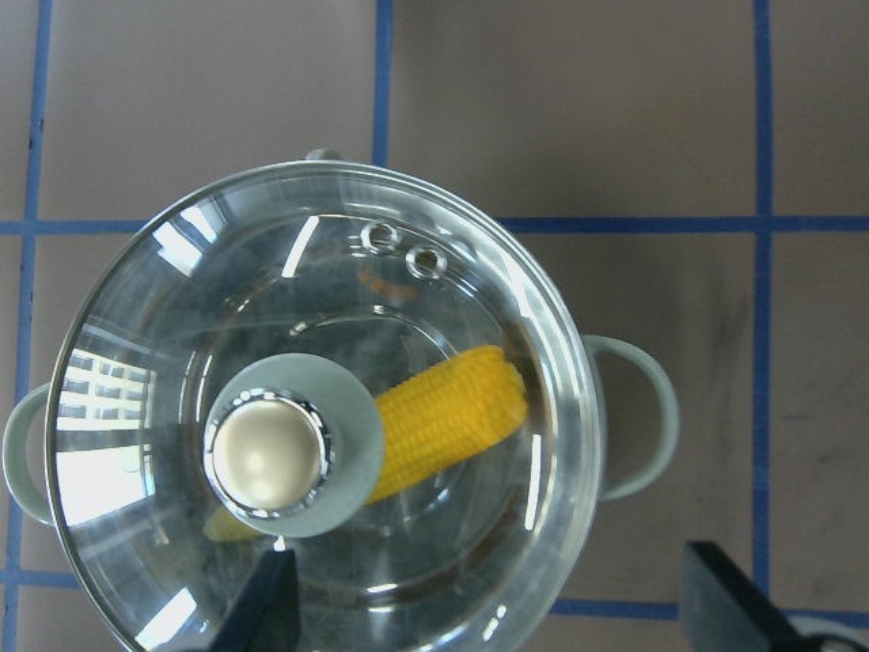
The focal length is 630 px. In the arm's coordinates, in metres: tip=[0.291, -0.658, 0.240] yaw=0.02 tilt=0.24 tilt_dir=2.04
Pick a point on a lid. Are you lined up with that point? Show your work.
Lid: pixel (448, 341)
Going straight down, the gripper lands at: (497, 473)
Gap right in the image ≈ -0.027 m
Gap up in the image ≈ 0.074 m
Image right, in the arm's axes = (cos(yaw), sin(yaw)) = (cos(0.02), sin(0.02)) = (1.000, 0.020)
Image up, in the arm's axes = (-sin(yaw), cos(yaw)) = (-0.020, 1.000)
Move = gap right × image right + gap up × image up = -0.027 × (1.000, 0.020) + 0.074 × (-0.020, 1.000) = (-0.028, 0.073) m
Goal = tip + move = (0.291, -0.658) + (-0.028, 0.073) = (0.263, -0.585) m
Distance to move = √((-0.028)² + 0.073²) = 0.078 m
Lined up (within 0.02 m)? 0.078 ≥ 0.02, so no
